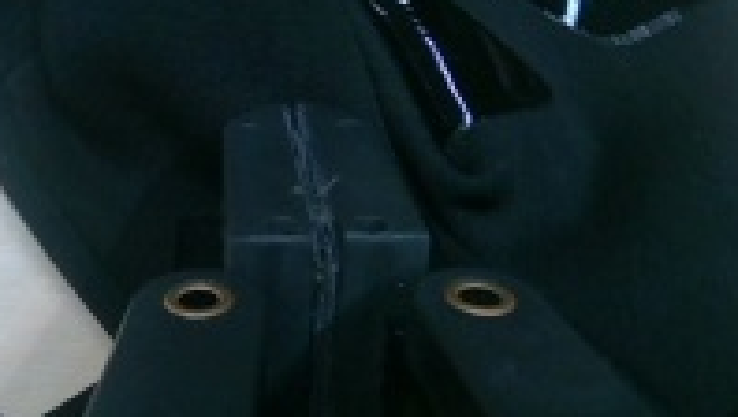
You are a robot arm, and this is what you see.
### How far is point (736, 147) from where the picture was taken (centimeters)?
11.9 cm

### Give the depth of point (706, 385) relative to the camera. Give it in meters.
0.109 m

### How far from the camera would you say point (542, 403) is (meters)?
0.065 m

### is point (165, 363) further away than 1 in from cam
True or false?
true

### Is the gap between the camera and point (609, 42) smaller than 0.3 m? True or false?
true

